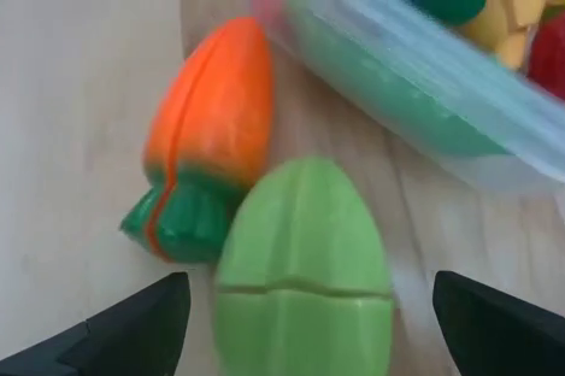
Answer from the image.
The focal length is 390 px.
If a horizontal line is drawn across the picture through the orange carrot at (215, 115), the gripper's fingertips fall below it.
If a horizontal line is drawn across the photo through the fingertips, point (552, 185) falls above it.
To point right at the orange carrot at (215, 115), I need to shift 29mm to the left and 44mm up.
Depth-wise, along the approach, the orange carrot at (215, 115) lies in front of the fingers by 27mm.
